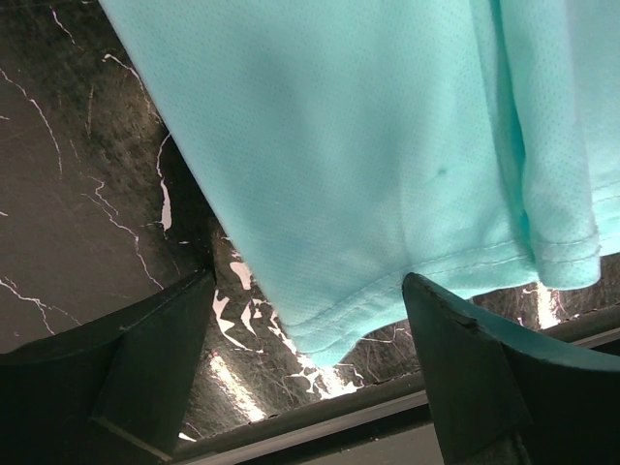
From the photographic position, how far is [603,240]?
15.2cm

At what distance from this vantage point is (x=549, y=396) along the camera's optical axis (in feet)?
0.201

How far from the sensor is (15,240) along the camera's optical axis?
0.450ft

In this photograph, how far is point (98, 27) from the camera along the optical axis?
0.352ft

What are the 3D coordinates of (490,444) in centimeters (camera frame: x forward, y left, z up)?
(8.1, -3.9, -4.5)

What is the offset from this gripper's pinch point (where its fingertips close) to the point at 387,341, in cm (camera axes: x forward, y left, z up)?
(2.7, -3.7, -3.0)

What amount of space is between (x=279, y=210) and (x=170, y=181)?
0.129ft

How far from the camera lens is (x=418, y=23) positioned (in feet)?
0.357

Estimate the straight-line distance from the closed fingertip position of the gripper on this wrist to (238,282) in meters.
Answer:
0.028

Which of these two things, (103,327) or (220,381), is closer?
(103,327)

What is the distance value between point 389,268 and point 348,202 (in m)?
0.033

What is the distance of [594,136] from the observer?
130 mm

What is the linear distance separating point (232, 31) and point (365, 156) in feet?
0.182

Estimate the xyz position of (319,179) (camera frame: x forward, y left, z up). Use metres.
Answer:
(0.128, -0.003, 0.019)

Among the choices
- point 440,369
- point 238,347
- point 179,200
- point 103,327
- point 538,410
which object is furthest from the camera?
point 238,347

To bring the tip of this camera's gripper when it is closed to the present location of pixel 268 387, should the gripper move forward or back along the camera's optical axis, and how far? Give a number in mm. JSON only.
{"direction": "forward", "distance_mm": 36}

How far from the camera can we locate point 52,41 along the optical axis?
4.25 inches

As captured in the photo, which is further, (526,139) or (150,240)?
(150,240)

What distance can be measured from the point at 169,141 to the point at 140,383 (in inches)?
2.94

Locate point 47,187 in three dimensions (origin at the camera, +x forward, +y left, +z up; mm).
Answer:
(128, 91, 17)

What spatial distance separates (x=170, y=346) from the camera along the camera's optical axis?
0.112 m

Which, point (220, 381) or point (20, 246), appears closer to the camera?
point (20, 246)

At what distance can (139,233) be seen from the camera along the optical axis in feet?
0.458

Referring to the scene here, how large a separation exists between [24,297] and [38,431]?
4.41 inches

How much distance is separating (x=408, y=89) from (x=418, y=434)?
7.27 inches

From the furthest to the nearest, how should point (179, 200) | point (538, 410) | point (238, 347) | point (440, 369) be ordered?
point (238, 347), point (179, 200), point (440, 369), point (538, 410)

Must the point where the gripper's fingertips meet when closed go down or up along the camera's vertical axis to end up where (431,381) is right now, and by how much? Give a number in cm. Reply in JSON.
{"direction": "down", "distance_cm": 2.8}
